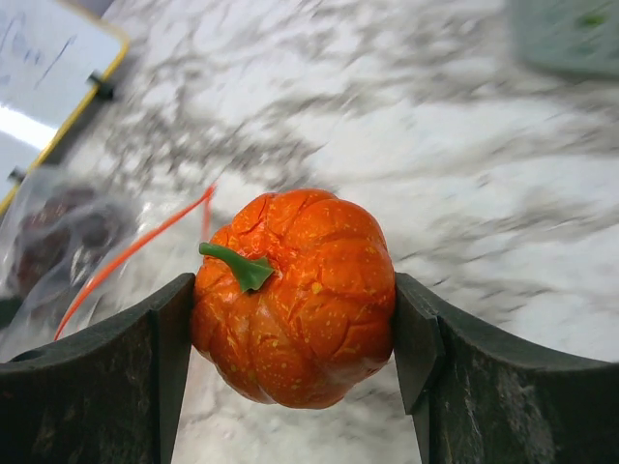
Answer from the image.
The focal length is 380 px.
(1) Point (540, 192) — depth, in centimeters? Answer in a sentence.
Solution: I'd estimate 23.9 cm.
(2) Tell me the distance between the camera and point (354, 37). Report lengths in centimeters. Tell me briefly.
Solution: Looks like 36.4 cm.
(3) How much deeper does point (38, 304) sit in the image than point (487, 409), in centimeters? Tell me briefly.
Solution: By about 25.7 cm.
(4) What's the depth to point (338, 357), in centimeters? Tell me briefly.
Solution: Approximately 11.0 cm.
